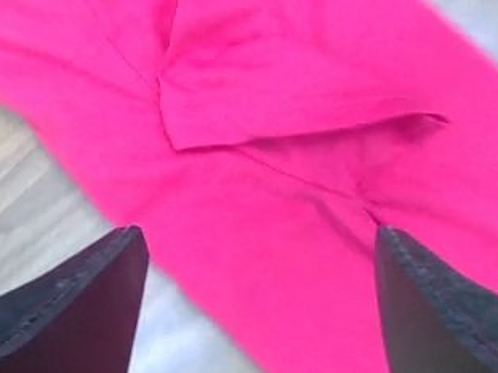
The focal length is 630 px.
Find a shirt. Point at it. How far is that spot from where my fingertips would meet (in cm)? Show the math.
Where the fingertips would meet: at (258, 239), depth ~ 14.9 cm
Shirt: at (297, 66), depth ~ 33.6 cm
Ahead = object depth - fingertip depth = 33.6 - 14.9 = 18.7 cm
Right of the fingertips ~ 1.3 cm
Down from the fingertips ~ -7.2 cm
Straight-line distance = sqrt(ahead**2 + right**2 + down**2) = sqrt(18.7**2 + 1.3**2 + (-7.2)**2) = 20.1 cm
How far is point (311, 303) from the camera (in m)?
0.334
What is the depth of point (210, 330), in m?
0.337
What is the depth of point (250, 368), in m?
0.335
